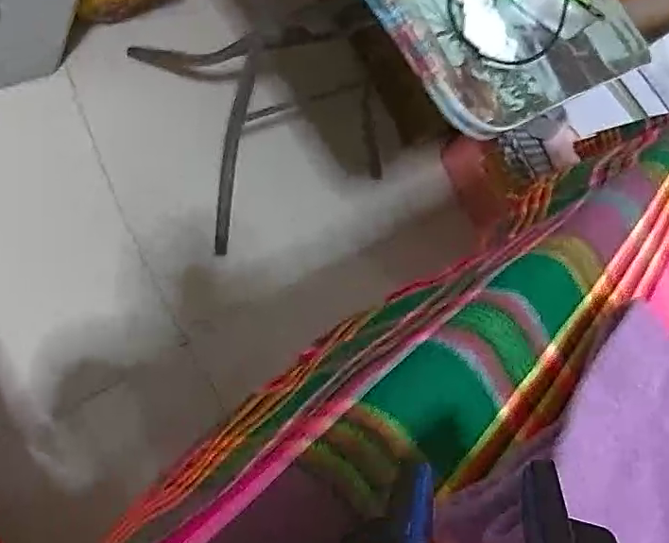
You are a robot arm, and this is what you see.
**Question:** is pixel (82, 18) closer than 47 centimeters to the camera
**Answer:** No

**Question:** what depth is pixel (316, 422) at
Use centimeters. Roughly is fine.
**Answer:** The camera is 15 centimeters from pixel (316, 422).

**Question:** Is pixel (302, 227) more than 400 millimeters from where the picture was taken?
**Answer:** Yes

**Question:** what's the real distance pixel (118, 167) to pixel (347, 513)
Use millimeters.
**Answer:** Best guess: 846 millimeters.

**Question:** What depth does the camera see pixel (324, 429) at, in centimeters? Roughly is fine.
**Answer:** 14 centimeters or so.

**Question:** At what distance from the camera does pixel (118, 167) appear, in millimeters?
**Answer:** The camera is 867 millimeters from pixel (118, 167).

